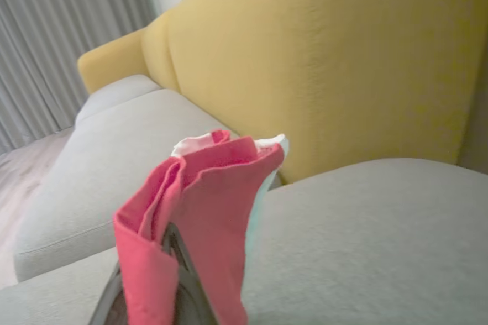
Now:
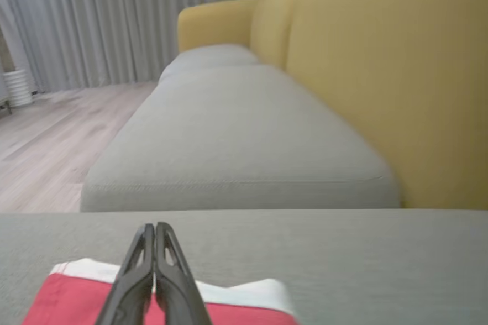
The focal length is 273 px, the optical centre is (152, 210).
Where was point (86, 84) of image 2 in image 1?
[11, 146]
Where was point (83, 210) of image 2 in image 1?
[19, 279]
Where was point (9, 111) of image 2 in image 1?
out of view
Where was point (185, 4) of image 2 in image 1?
[82, 51]
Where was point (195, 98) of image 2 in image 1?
[101, 140]
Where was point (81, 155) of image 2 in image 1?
[22, 219]
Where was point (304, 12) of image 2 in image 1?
[175, 38]
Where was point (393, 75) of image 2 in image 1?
[241, 80]
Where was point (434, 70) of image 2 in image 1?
[262, 71]
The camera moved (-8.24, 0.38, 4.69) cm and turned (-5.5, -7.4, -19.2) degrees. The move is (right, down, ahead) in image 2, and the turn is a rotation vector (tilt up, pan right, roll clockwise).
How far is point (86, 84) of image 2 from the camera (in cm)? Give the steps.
In image 1: (11, 146)
Lens distortion: small
Corrected for the turn = (11, 146) rotated by (5.5, 7.4, 19.2) degrees = (81, 85)
Shift in x = 81 - 86 = -5 px, too small to triangulate
Depth ≈ 345.0 cm
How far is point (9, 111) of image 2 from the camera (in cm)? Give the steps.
In image 1: out of view, so can't triangulate
Depth ≈ 280.0 cm
